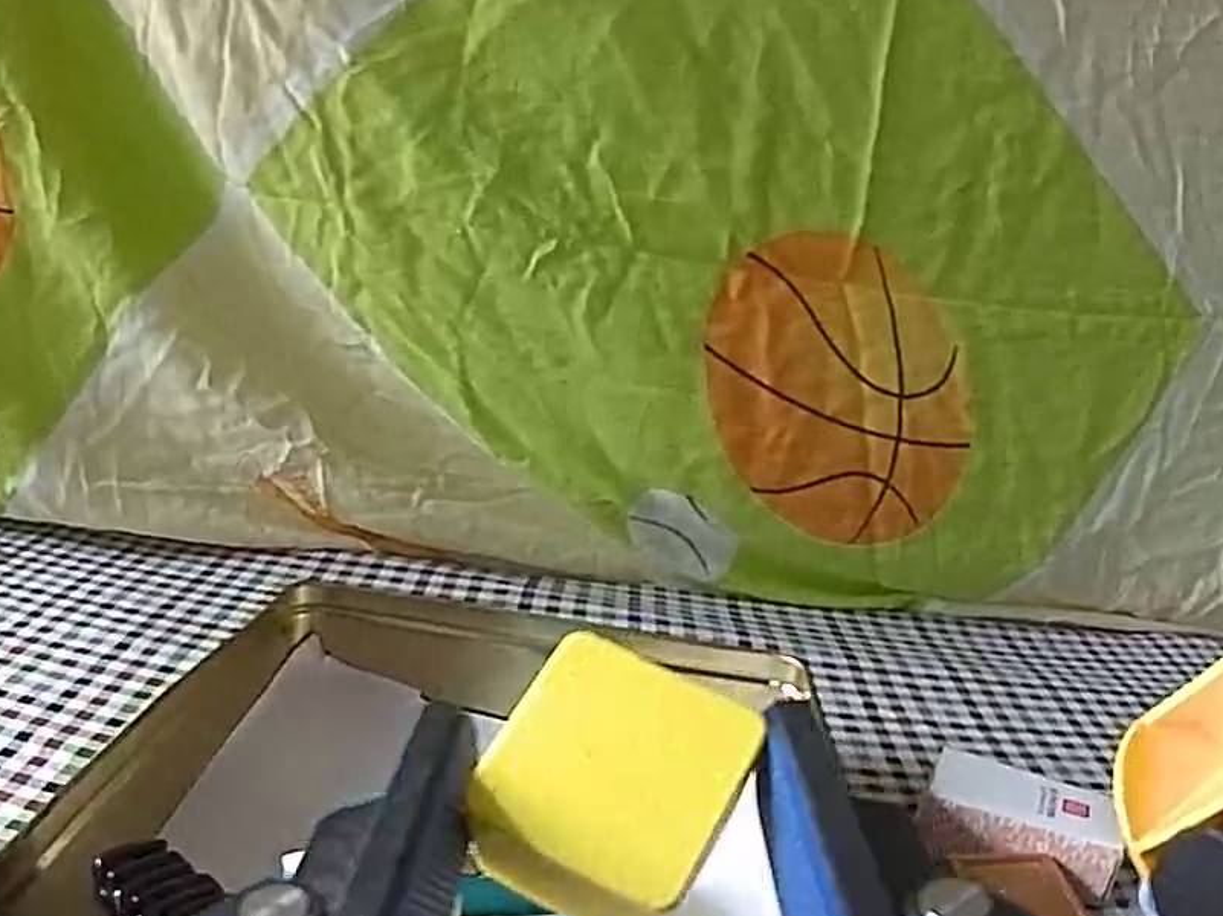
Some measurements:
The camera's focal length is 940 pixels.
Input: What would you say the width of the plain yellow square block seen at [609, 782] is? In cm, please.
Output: 2.8 cm
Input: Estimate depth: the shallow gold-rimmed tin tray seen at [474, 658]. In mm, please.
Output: 348 mm
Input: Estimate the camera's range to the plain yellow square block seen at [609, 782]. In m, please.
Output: 0.105 m
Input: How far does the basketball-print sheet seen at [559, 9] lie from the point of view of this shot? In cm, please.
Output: 39.6 cm
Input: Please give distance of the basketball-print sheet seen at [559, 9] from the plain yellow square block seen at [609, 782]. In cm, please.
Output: 39.1 cm
